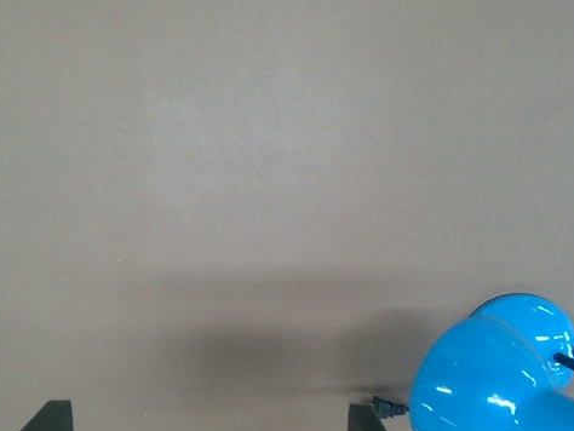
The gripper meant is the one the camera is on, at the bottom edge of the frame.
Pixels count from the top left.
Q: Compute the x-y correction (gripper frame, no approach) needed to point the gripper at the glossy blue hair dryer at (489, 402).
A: Right: 18.3 cm; down: 7.0 cm
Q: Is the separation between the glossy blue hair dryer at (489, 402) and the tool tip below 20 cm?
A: No
